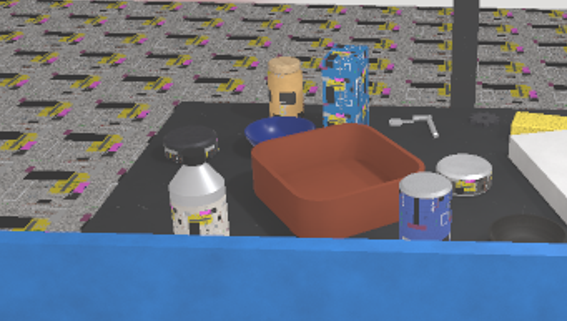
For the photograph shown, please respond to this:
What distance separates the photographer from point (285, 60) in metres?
1.467

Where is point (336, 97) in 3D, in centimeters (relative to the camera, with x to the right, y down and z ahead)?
(8.6, -10.3, 134.6)

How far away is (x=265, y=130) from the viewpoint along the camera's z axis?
1441 mm

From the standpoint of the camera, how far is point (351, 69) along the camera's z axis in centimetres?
131.7

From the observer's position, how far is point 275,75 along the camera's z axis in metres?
1.452

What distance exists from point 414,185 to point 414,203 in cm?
2.6

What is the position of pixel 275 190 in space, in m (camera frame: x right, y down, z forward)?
(-0.011, 0.042, 1.186)

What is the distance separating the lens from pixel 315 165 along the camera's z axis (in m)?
1.336

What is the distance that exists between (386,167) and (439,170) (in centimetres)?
9.2

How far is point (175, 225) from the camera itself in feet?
3.570

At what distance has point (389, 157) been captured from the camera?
1267 mm

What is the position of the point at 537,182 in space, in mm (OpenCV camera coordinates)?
(385, 34, 1215)

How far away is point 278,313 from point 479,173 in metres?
0.574

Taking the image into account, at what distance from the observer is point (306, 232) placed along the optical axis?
3.709 feet

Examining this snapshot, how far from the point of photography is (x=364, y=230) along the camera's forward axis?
3.758 ft
